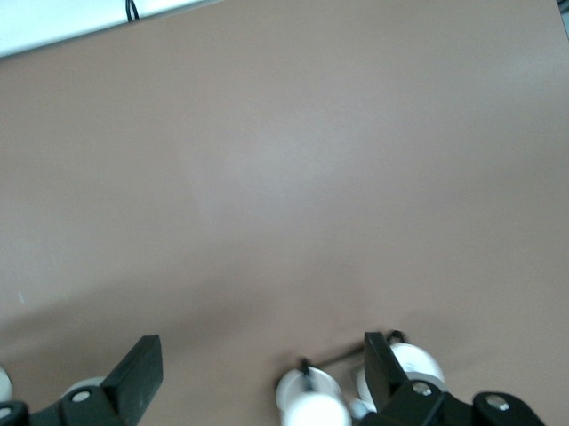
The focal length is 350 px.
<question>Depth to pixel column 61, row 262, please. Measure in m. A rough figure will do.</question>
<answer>Maybe 0.55 metres.</answer>
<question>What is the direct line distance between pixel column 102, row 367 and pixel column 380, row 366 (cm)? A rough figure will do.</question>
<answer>Roughly 58 centimetres.</answer>
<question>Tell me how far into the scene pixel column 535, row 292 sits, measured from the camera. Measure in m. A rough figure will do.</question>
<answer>0.63 metres.</answer>
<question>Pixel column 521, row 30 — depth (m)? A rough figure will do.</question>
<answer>Its depth is about 0.62 metres.</answer>
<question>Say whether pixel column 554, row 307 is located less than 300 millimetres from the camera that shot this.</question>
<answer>No.</answer>
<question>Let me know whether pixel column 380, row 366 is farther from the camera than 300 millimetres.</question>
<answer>No.</answer>
